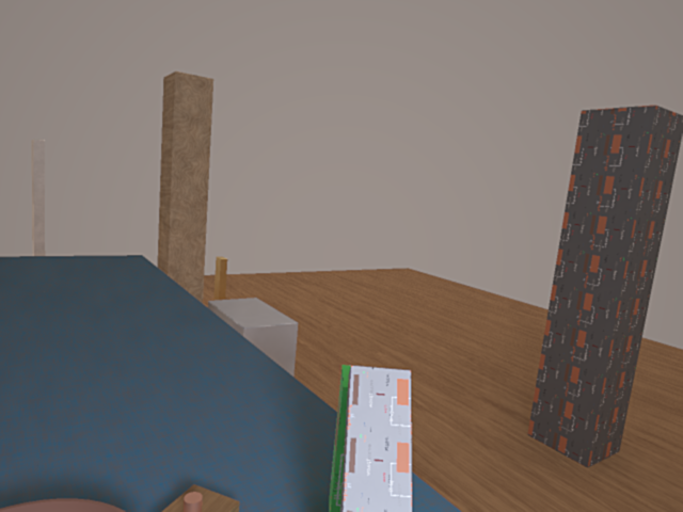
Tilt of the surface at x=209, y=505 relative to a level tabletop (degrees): 0
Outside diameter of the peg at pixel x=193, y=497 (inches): 0.7
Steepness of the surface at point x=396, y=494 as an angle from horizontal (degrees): 50
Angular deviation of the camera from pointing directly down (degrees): 81
